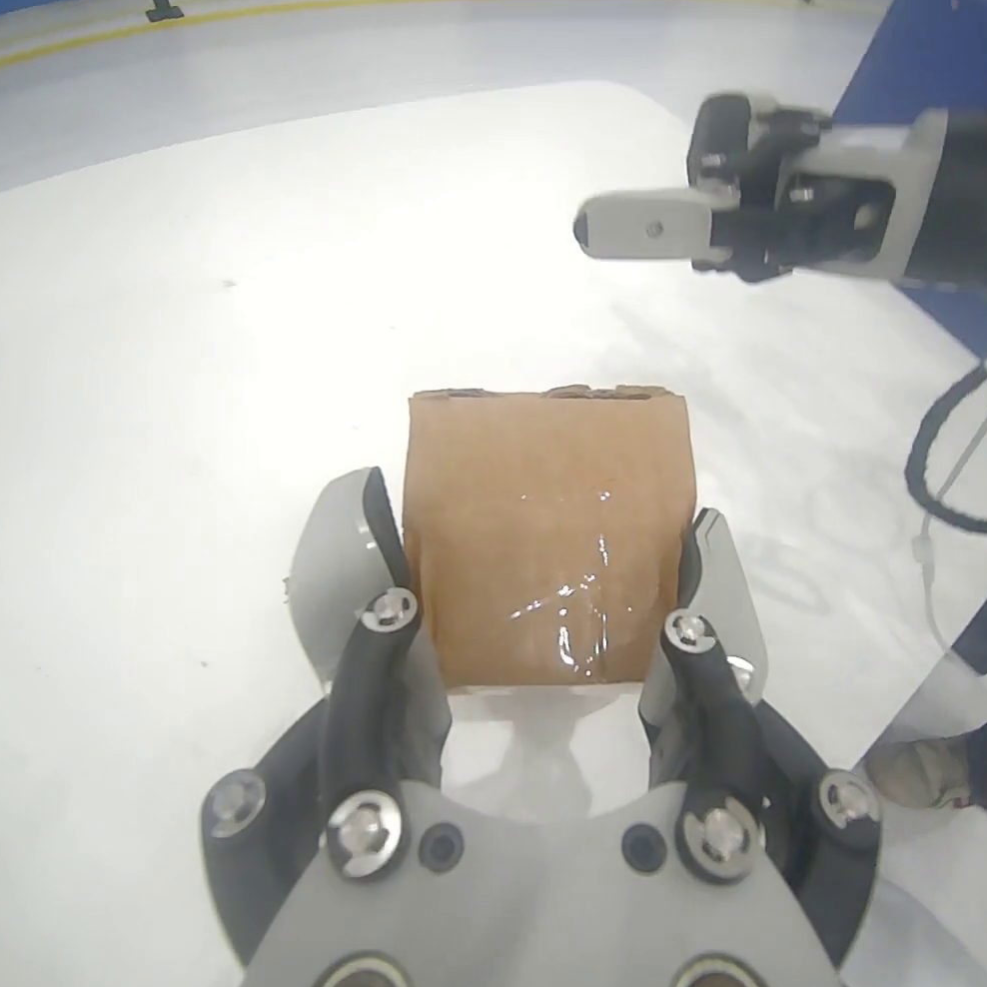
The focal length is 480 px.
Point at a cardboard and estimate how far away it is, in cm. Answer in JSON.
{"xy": [548, 511], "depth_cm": 12.4}
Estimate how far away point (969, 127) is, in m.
0.139
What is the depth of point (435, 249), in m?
0.333
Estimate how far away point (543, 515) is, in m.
0.124
